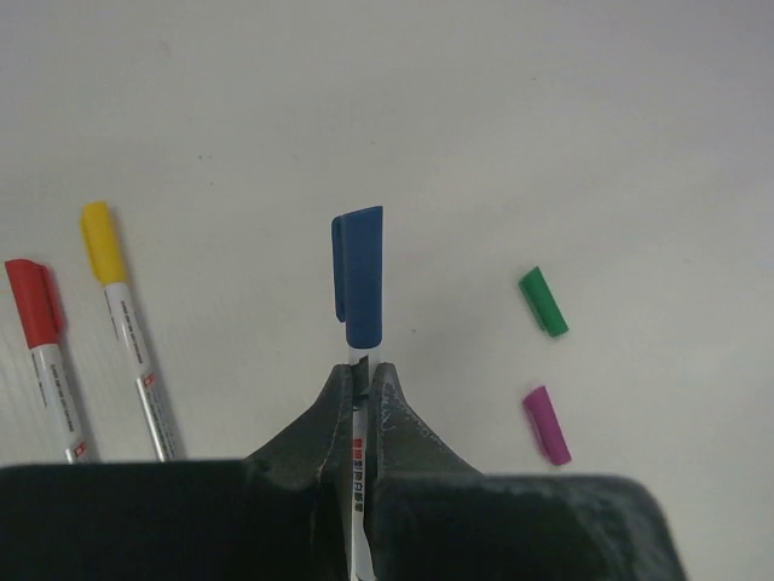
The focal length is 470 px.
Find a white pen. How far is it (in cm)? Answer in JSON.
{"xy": [100, 239], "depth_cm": 22.1}
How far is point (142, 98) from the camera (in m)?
0.253
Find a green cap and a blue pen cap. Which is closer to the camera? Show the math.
Green cap: at (536, 291), depth: about 27.3 cm
Blue pen cap: at (356, 230), depth: about 13.2 cm
Depths: 13.2 < 27.3
Closer: blue pen cap
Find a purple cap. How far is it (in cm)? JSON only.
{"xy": [538, 408], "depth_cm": 25.5}
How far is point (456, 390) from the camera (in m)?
0.255
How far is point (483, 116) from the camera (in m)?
0.307
